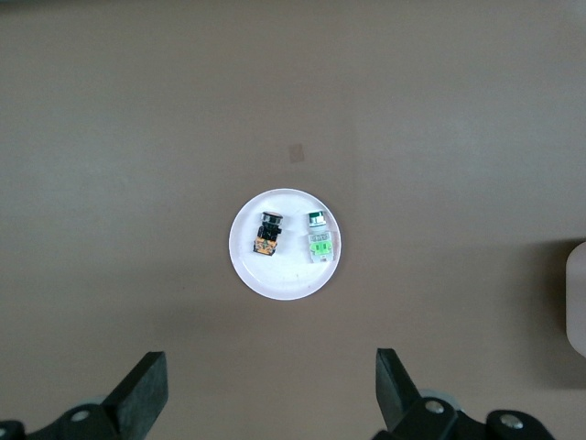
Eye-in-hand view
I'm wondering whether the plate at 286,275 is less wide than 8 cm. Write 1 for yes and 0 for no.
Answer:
0
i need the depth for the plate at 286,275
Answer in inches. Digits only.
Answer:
23.8
